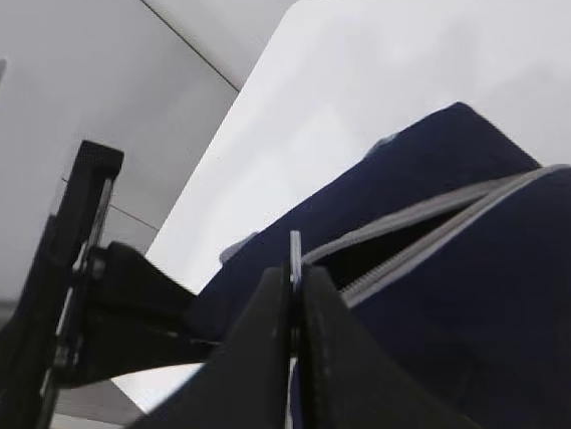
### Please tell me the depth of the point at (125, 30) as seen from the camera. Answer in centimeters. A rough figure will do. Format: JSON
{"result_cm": 106}

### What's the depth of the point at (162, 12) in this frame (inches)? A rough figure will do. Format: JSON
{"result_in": 42}

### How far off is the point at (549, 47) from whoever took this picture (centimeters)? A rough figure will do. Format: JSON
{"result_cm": 47}

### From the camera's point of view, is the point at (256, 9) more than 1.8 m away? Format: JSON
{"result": false}

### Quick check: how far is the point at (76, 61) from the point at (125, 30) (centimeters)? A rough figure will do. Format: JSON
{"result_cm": 13}

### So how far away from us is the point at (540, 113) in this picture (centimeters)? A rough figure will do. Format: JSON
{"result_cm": 45}

